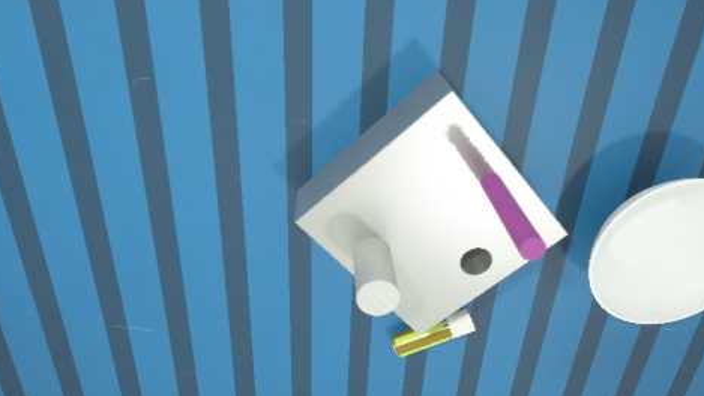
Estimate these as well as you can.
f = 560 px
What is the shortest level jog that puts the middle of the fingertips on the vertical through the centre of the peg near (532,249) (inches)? 3.0 inches
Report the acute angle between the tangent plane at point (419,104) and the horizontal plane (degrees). 90°
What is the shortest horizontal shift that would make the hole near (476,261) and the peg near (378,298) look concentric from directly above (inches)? 2.1 inches
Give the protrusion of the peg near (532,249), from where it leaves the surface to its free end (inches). 2.4 inches
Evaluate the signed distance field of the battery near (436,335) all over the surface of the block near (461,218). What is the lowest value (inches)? 0.8 inches
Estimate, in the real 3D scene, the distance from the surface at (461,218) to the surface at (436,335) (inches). 3.8 inches
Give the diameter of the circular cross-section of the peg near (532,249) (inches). 0.4 inches
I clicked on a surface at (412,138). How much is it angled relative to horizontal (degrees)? 1°
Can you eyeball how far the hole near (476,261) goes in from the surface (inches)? 0.8 inches
